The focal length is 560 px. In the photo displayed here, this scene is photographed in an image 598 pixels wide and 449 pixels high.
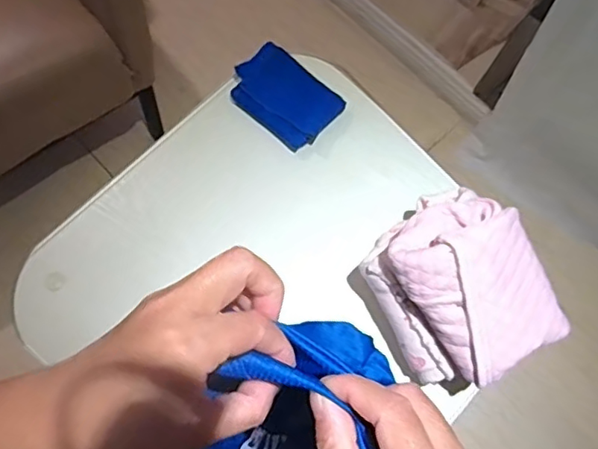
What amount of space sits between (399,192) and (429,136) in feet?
2.495

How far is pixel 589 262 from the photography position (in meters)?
1.440

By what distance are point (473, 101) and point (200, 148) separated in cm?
85.5

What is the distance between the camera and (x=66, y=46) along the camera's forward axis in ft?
3.204

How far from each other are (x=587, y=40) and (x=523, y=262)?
68.7 cm

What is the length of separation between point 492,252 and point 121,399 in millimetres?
445

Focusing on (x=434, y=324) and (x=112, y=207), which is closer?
(x=434, y=324)

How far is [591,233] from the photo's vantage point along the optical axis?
1422 millimetres

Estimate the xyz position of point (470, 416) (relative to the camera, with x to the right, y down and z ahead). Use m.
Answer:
(0.386, 0.441, 1.322)

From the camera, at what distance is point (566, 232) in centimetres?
145.8

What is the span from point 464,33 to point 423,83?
0.189 meters

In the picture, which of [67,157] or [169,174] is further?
[67,157]

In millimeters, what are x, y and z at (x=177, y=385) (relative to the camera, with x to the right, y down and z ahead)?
(-52, 69, 234)

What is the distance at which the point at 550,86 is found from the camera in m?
1.220

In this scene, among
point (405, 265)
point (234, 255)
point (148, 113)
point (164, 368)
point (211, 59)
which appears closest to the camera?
point (164, 368)

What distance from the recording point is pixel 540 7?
114.0 cm

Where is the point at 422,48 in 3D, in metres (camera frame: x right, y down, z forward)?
(0.302, -0.437, 1.470)

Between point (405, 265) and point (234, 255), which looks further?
point (405, 265)

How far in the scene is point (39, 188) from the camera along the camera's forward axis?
1.324 m

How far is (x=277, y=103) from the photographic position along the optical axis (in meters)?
0.817

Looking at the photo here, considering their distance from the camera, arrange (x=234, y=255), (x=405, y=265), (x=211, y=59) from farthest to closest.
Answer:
(x=211, y=59), (x=405, y=265), (x=234, y=255)

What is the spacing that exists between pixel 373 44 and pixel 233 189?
3.119ft

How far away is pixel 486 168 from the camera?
57.93 inches
